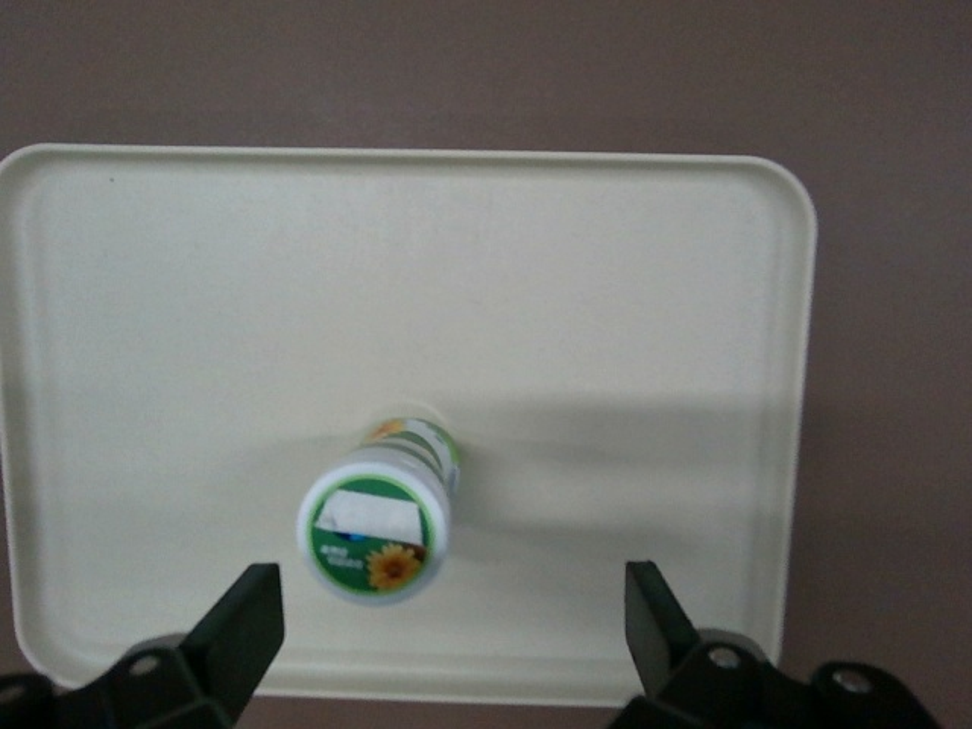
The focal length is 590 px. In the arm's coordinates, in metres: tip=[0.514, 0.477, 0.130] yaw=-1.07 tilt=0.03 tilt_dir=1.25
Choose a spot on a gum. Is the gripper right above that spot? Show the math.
Gum: pixel (378, 524)
Going straight down, the gripper lands at: (481, 444)
Gap right in the image ≈ -0.024 m
Gap up in the image ≈ 0.006 m, after correcting for the viewing angle (in raw pixels, the point is below the landing spot)
Image right, in the arm's axes = (cos(yaw), sin(yaw)) = (cos(-1.07), sin(-1.07)) = (0.480, -0.877)
Image up, in the arm's axes = (-sin(yaw), cos(yaw)) = (0.877, 0.480)
Move = gap right × image right + gap up × image up = -0.024 × (0.480, -0.877) + 0.006 × (0.877, 0.480) = (-0.006, 0.024) m
Target = tip + move = (0.514, 0.477) + (-0.006, 0.024) = (0.508, 0.501) m
Distance to move = √((-0.006)² + 0.024²) = 0.025 m
Lined up (within 0.02 m)? 0.025 ≥ 0.02, so no
